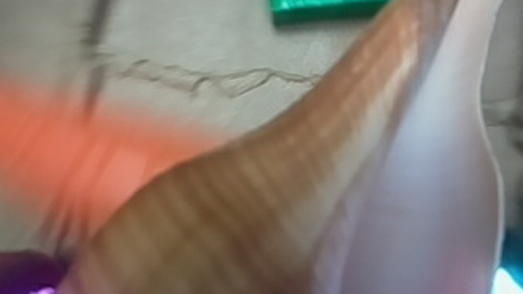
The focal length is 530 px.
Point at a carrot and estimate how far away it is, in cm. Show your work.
Position in the image: (15, 130)
Edge pixels: (16, 196), (43, 90)
Size in pixels = sqrt((43 - 16)^2 + (196 - 90)^2) = 109 px
Real size: about 2.7 cm
Depth = focal length * real size / size in pixels = 530 * 2.7 / 109 = 13.1 cm
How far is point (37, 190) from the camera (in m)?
0.13
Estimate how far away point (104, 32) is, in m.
0.13
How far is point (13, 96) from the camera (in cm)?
12.8
